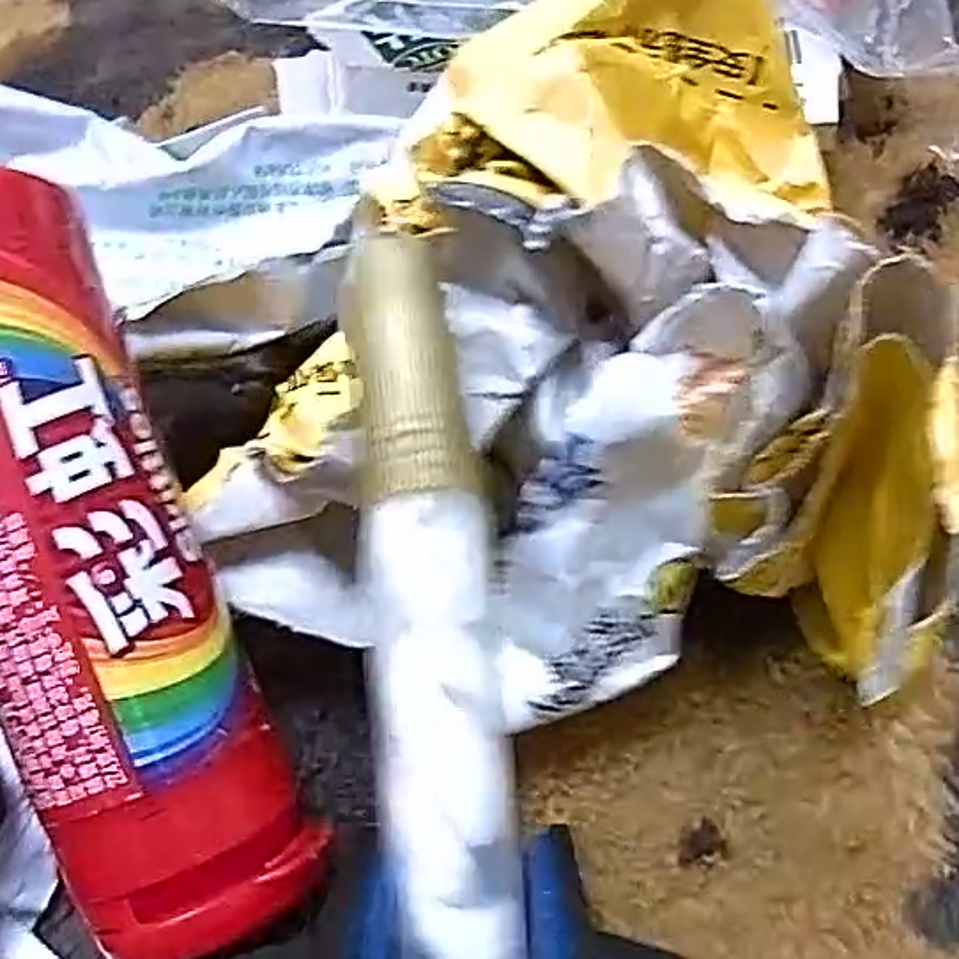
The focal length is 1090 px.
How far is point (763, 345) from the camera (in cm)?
9.5
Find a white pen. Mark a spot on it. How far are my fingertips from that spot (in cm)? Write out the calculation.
Where the fingertips would meet: at (456, 898), depth ~ 12.9 cm
White pen: at (444, 836), depth ~ 10.8 cm
Ahead = object depth - fingertip depth = 10.8 - 12.9 = -2.1 cm
Right of the fingertips ~ -0.1 cm
Down from the fingertips ~ -1.3 cm
Straight-line distance = sqrt(ahead**2 + right**2 + down**2) = sqrt((-2.1)**2 + (-0.1)**2 + (-1.3)**2) = 2.5 cm
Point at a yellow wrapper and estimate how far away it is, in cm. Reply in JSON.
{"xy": [683, 39], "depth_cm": 11.5}
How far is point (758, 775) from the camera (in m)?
0.12
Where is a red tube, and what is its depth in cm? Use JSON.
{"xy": [82, 570], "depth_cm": 10.9}
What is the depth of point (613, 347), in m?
0.11
